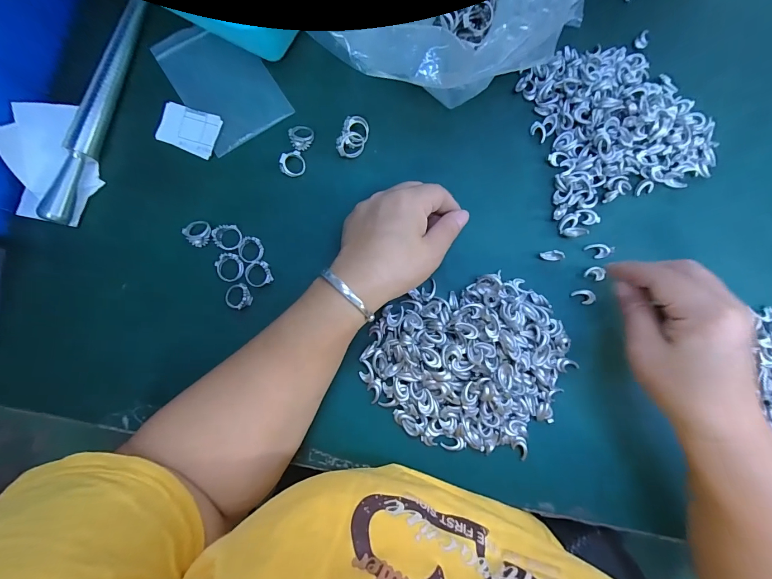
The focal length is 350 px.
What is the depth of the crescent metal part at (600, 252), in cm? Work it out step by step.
Opposite edges: (582, 250), (614, 250)
Real span ≈ 2.8 cm
Apparent span = 614 - 582 = 32 px
Depth = focal length × real span / apparent span = 350 × 2.8 / 32 = 30.6 cm
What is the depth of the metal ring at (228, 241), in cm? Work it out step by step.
Opposite edges: (211, 236), (243, 236)
Real span ≈ 2.7 cm
Apparent span = 243 - 211 = 32 px
Depth = focal length × real span / apparent span = 350 × 2.7 / 32 = 29.5 cm
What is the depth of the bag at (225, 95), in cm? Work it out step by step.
Opposite edges: (187, 28), (254, 137)
Real span ≈ 11.4 cm
Apparent span = √((254 - 187)² + (137 - 28)²) = 128 px
Depth = focal length × real span / apparent span = 350 × 11.4 / 128 = 31.2 cm
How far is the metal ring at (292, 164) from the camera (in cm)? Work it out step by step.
Opposite edges: (278, 164), (306, 164)
Real span ≈ 2.4 cm
Apparent span = 306 - 278 = 28 px
Depth = focal length × real span / apparent span = 350 × 2.4 / 28 = 30.0 cm
